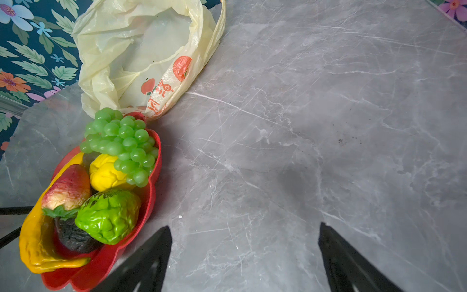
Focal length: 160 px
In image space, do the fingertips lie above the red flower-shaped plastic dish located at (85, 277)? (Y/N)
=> Y
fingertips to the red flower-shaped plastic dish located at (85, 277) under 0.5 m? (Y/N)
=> Y
